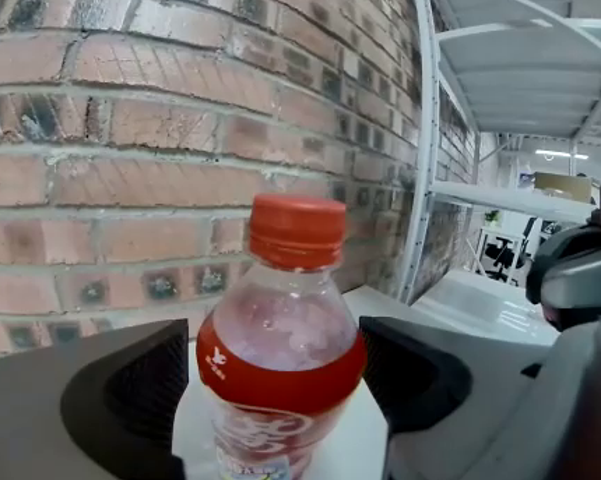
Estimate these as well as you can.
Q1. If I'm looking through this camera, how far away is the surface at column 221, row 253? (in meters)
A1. 0.259

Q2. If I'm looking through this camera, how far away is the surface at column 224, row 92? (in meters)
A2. 0.200

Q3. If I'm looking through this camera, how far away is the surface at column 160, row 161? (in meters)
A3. 0.182

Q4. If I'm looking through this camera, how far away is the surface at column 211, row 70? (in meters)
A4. 0.181

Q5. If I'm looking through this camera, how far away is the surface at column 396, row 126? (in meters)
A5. 0.443

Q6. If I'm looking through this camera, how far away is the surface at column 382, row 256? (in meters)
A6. 0.544

